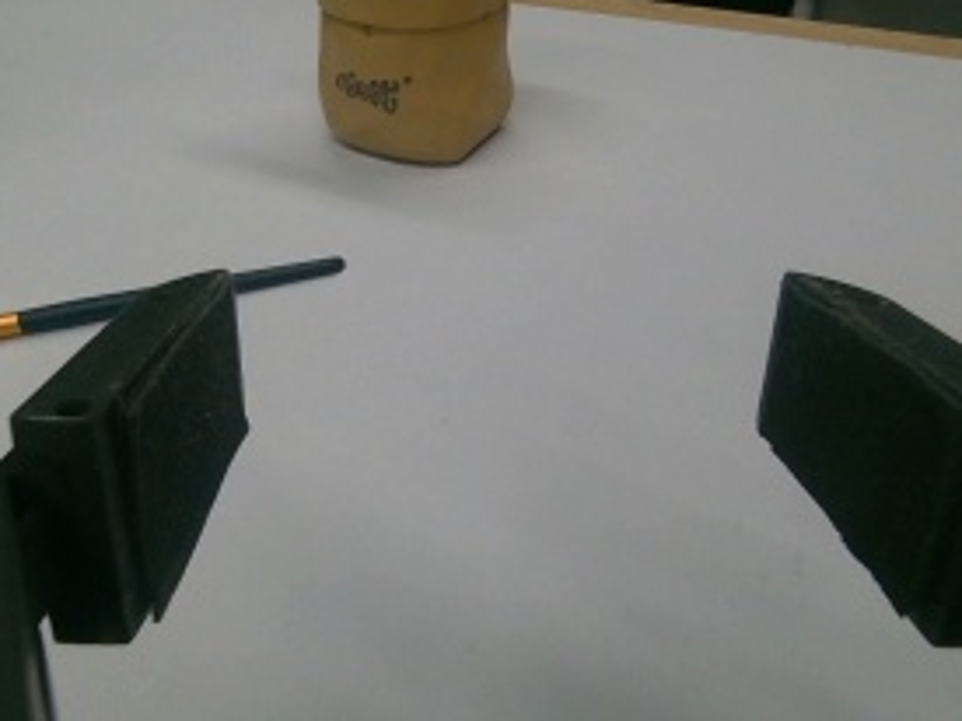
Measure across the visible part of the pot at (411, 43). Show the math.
True size ≈ 7.6 cm
Opposite edges: (320, 47), (505, 47)
Size in the image = 505 - 320 = 185 px
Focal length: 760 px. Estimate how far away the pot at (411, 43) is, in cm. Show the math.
Distance = focal length * true size / size in the image = 760 * 7.6 / 185 = 31.2 cm
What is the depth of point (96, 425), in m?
0.07
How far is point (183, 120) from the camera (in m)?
0.38
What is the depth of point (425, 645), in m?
0.16
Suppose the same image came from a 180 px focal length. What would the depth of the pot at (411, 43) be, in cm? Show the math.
Distance = focal length * true size / size in the image = 180 * 7.6 / 185 = 7.4 cm
